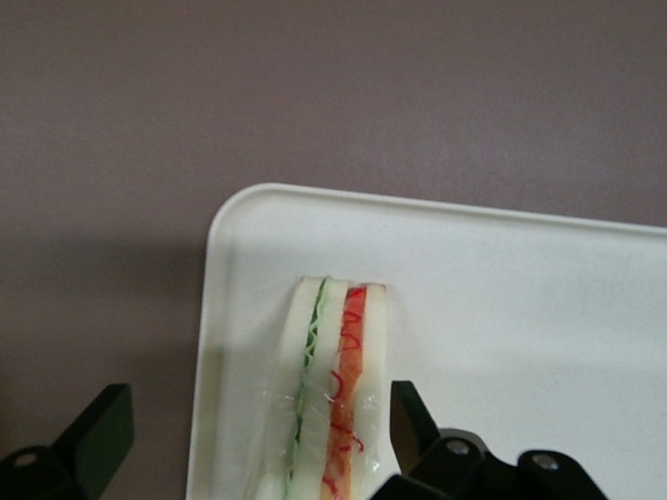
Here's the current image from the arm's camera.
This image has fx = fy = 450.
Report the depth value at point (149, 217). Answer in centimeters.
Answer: 24.5 cm
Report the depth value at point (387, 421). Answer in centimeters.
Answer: 24.8 cm
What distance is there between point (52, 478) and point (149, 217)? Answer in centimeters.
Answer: 17.0 cm
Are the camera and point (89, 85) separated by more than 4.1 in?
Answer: yes
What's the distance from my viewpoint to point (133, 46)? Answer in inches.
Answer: 9.4 in
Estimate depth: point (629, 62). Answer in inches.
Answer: 9.6 in
